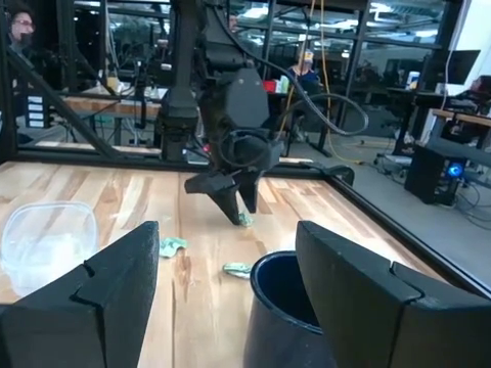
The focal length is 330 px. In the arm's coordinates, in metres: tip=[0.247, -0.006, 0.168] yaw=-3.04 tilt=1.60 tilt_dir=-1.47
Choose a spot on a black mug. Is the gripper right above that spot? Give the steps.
Black mug: at (285, 342)
Spot straight below the gripper: below the image
Gap right in the image: about 0.040 m
Gap up in the image: about 0.047 m
Image right, in the arm's axes = (cos(yaw), sin(yaw)) = (cos(-3.04), sin(-3.04)) = (-0.995, -0.101)
Image up, in the arm's axes = (-sin(yaw), cos(yaw)) = (0.101, -0.995)
Move = gap right * image right + gap up * image up = 0.040 * (-0.995, -0.101) + 0.047 * (0.101, -0.995) = (-0.035, -0.051) m
Target = tip + move = (0.247, -0.006) + (-0.035, -0.051) = (0.212, -0.057) m
Distance to move = sqrt((-0.035)^2 + (-0.051)^2) = 0.062 m
Lined up (within 0.02 m)? 0.062 >= 0.02, so no
